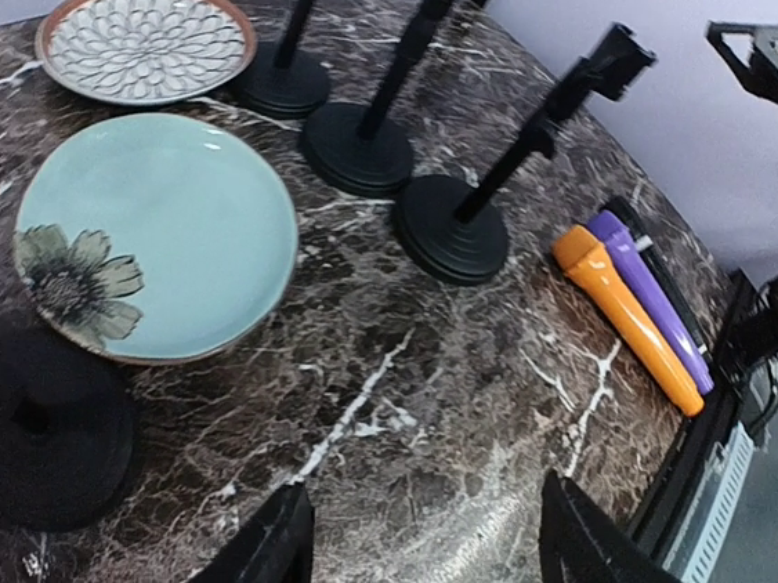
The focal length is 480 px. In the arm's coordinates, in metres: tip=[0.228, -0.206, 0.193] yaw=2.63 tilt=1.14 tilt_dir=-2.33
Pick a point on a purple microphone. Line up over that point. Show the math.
Purple microphone: pixel (607, 227)
Spot straight below the gripper: (272, 536)
Gap right in the image ≈ 0.293 m
Gap up in the image ≈ 0.300 m
Image right, in the arm's axes = (cos(yaw), sin(yaw)) = (cos(2.63), sin(2.63)) = (-0.872, 0.490)
Image up, in the arm's axes = (-sin(yaw), cos(yaw)) = (-0.490, -0.872)
Move = gap right × image right + gap up × image up = 0.293 × (-0.872, 0.490) + 0.300 × (-0.490, -0.872) = (-0.402, -0.118) m
Target = tip + move = (0.228, -0.206) + (-0.402, -0.118) = (-0.174, -0.324) m
Length of the move = √((-0.402)² + (-0.118)²) = 0.419 m
Lined up before the move (within 0.02 m)? 0.419 ≥ 0.02, so no
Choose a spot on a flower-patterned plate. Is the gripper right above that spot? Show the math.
Flower-patterned plate: pixel (155, 250)
Spot straight below the gripper: (272, 536)
Gap right in the image ≈ -0.104 m
Gap up in the image ≈ 0.159 m
Image right, in the arm's axes = (cos(yaw), sin(yaw)) = (cos(2.63), sin(2.63)) = (-0.872, 0.490)
Image up, in the arm's axes = (-sin(yaw), cos(yaw)) = (-0.490, -0.872)
Move = gap right × image right + gap up × image up = -0.104 × (-0.872, 0.490) + 0.159 × (-0.490, -0.872) = (0.013, -0.190) m
Target = tip + move = (0.228, -0.206) + (0.013, -0.190) = (0.241, -0.396) m
Length of the move = √(0.013² + (-0.190)²) = 0.190 m
Lined up (within 0.02 m)? 0.190 ≥ 0.02, so no
